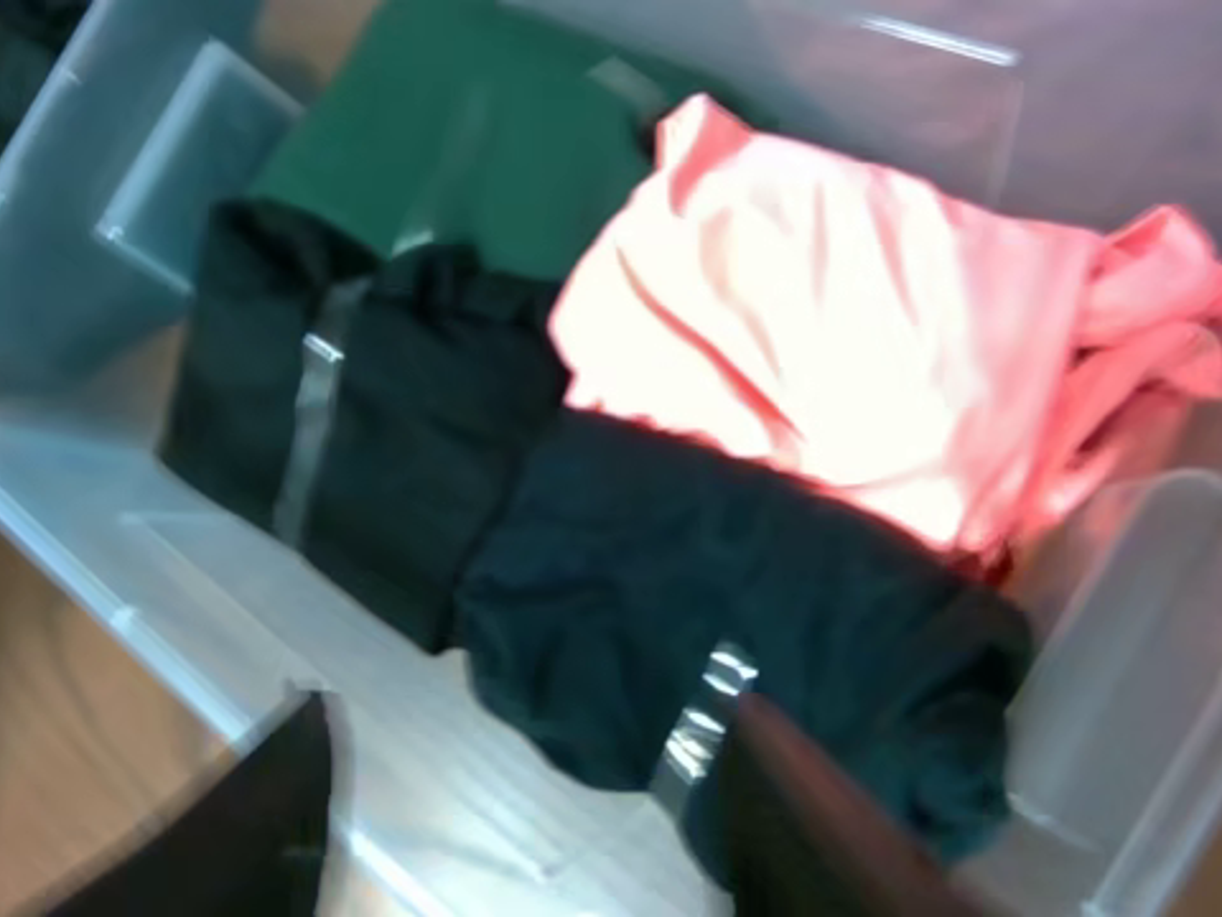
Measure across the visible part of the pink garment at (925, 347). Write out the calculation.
Real size ≈ 17.1 cm
Endpoints: (579, 266), (1159, 403)
Apparent size = √((1159 - 579)² + (403 - 266)²) = 596 px
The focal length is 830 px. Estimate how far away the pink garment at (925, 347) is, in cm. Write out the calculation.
Distance from the camera = focal length × real size / apparent size = 830 × 17.1 / 596 = 23.8 cm
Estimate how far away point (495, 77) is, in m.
0.302
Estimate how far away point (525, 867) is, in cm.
31.5
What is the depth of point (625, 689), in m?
0.268
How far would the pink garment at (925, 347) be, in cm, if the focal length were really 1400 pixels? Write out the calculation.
Distance from the camera = focal length × real size / apparent size = 1400 × 17.1 / 596 = 40.2 cm
